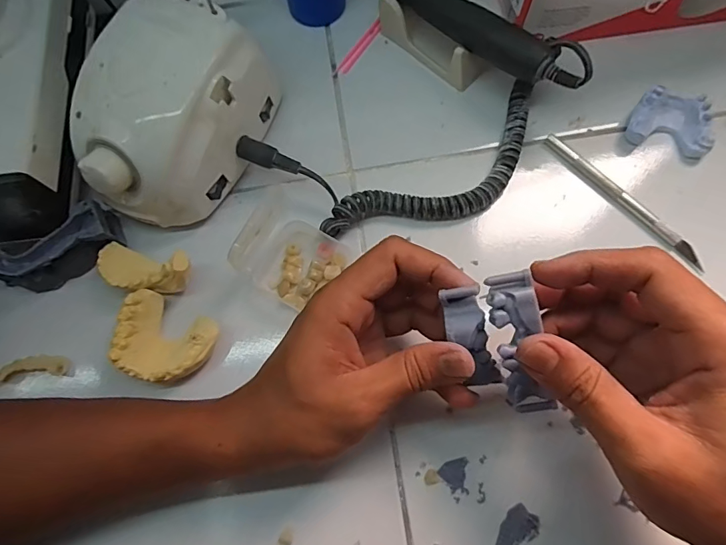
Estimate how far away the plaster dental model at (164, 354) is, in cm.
28.9
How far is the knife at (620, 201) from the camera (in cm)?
31.7
